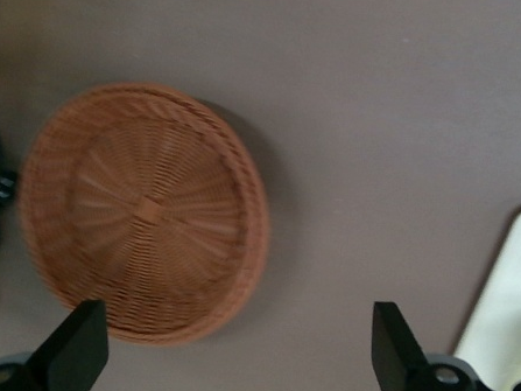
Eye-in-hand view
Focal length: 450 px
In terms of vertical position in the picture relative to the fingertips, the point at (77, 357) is further down.
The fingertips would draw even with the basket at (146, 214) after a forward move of 360 mm.
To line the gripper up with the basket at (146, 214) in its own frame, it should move 139 mm left and 70 mm down.
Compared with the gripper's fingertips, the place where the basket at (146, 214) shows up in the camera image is higher.
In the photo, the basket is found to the left of the gripper.
